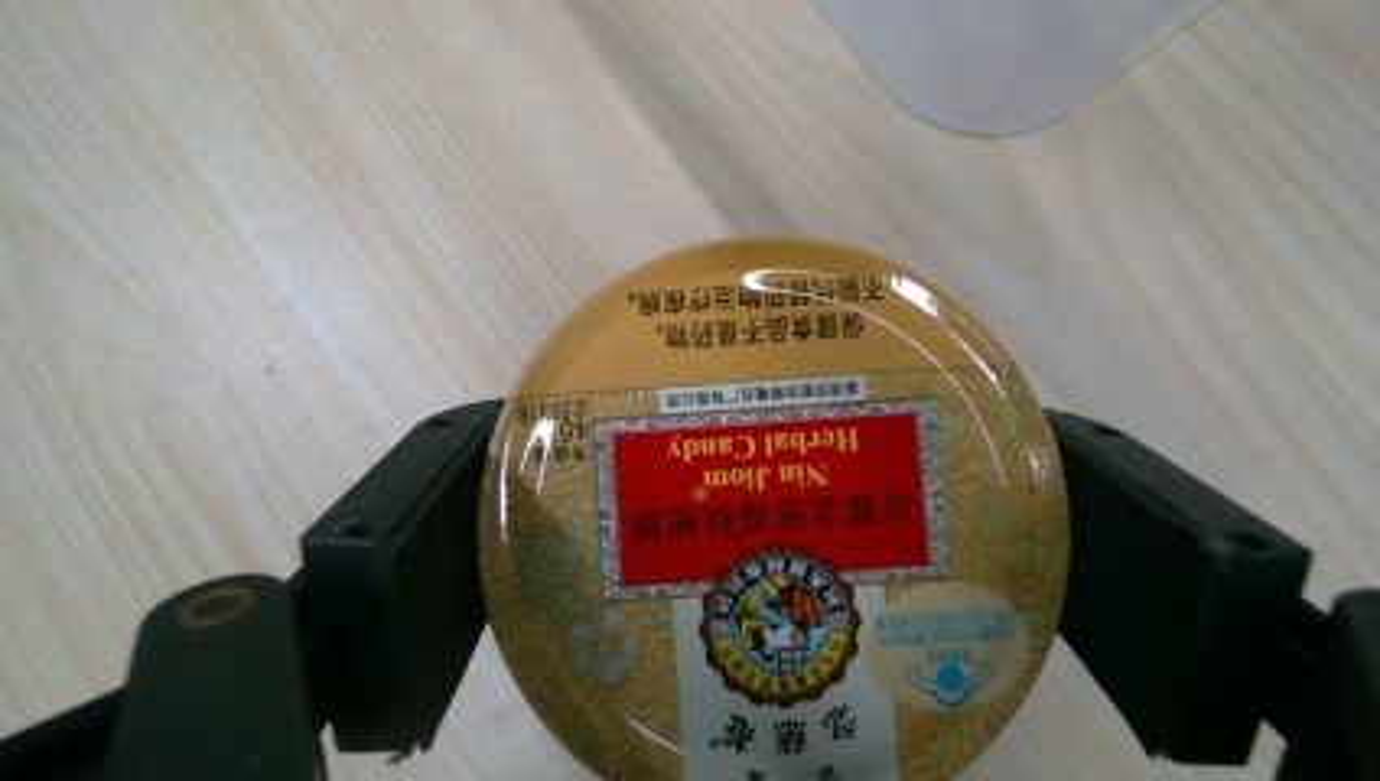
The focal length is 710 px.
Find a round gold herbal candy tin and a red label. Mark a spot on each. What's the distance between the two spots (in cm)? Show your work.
Round gold herbal candy tin: pixel (772, 528), depth ~ 7.3 cm
Red label: pixel (792, 483), depth ~ 7.3 cm
Gap across the image ~ 0.5 cm
Depth gap = 7.3 - 7.3 = 0.0 cm
Distance = sqrt(gap across the image**2 + depth gap**2) = sqrt(0.5**2 + 0.0**2) = 0.5 cm
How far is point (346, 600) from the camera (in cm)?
6.4
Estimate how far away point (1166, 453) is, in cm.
14.7
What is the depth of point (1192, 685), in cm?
6.5
